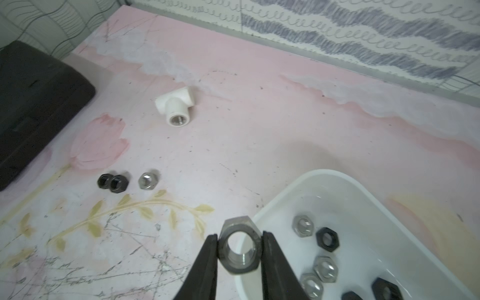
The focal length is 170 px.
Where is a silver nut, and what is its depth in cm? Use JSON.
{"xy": [325, 268], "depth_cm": 20.8}
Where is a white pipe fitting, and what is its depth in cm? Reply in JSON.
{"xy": [172, 103], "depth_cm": 29.7}
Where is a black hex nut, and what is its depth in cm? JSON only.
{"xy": [327, 236], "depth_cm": 22.0}
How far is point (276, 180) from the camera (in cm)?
25.9
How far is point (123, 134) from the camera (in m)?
0.317
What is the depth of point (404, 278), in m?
0.194
